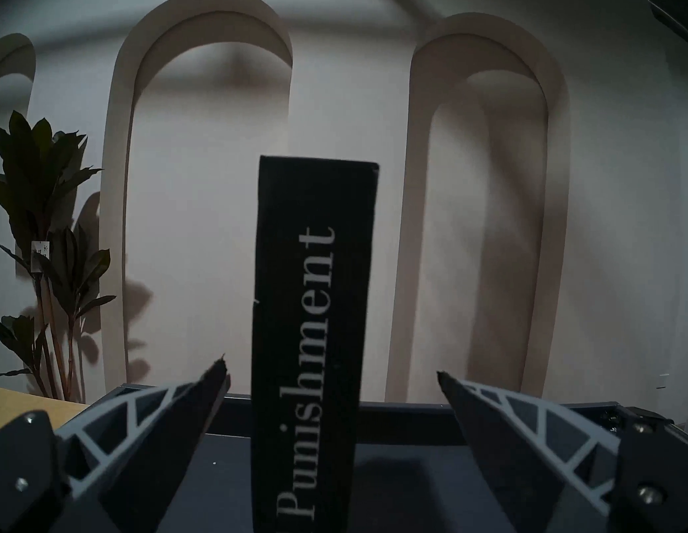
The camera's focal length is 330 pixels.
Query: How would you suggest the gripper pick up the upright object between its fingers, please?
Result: Grip both sides gently, keeping it upright
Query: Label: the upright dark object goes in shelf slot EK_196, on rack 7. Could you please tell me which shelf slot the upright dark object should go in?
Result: It should go in shelf slot EK_196.
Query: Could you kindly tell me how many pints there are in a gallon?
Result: Eight pints
Query: In this picture, how far from the camera is the surface at 548,133? No need to be exact. Write numbers in words.
Result: one hundred fifty-seven centimetres
Query: Say the depth of the black book at 312,328. No need to be exact. Write numbers in words.
Result: eleven centimetres
Query: For this image, determine the depth of the surface at 441,339. No need to be exact. Write numbers in words.
Result: one hundred sixty centimetres
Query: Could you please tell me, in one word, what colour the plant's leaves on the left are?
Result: Green
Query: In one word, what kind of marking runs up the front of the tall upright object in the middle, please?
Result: Lettering
